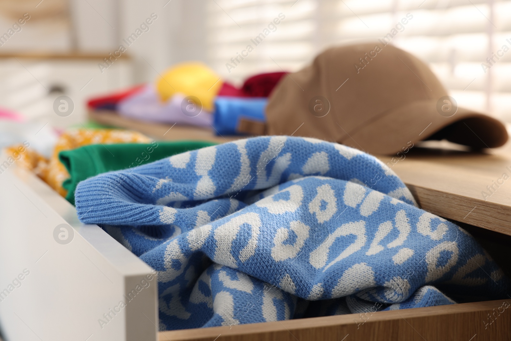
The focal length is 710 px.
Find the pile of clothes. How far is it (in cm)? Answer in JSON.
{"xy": [194, 98], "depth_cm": 125.7}
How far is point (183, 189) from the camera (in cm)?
60.6
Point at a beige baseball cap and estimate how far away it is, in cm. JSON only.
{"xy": [374, 103], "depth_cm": 78.8}
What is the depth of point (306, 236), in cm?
58.2
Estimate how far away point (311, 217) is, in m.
0.592
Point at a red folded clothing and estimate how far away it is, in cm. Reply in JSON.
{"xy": [112, 98], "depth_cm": 150.2}
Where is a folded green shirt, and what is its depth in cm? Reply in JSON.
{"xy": [117, 159], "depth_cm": 70.1}
